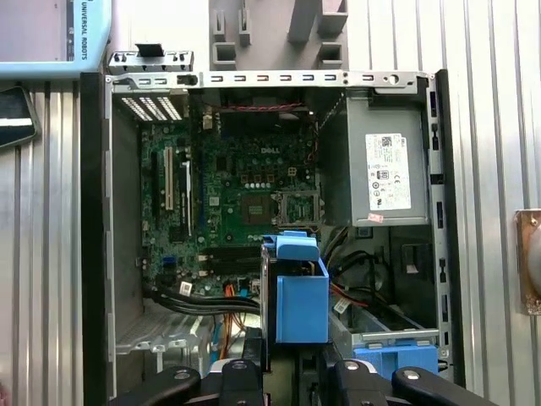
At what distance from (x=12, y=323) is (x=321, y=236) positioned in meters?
0.449

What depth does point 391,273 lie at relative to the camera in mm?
474

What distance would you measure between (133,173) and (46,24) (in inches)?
9.79

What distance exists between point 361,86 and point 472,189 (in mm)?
297

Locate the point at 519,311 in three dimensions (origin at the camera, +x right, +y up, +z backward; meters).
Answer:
(0.378, -0.159, -0.502)

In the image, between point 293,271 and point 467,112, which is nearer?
point 293,271

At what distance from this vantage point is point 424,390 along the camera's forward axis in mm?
97

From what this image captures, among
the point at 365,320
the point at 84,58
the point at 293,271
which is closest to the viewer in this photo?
the point at 293,271

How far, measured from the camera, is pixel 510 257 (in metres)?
0.505

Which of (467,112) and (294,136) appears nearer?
(294,136)

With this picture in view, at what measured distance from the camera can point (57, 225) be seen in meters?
0.468

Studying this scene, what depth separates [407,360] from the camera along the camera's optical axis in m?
0.318

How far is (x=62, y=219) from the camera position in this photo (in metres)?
0.469

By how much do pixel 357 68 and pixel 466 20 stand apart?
0.194 metres

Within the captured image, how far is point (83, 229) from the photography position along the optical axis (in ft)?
0.999

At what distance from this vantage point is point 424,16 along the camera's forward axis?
0.517 m

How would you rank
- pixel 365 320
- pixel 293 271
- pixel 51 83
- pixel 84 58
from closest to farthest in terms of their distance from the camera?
pixel 293 271, pixel 365 320, pixel 84 58, pixel 51 83

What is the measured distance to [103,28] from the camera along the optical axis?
452 mm

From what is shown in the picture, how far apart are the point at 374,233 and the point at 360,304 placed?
0.359ft

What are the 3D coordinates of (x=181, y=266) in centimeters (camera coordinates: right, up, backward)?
(-12.3, -8.3, -45.9)

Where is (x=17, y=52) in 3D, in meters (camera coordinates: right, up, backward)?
(-0.350, 0.214, -0.457)

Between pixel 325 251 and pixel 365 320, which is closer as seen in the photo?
pixel 365 320

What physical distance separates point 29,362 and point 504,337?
0.690m
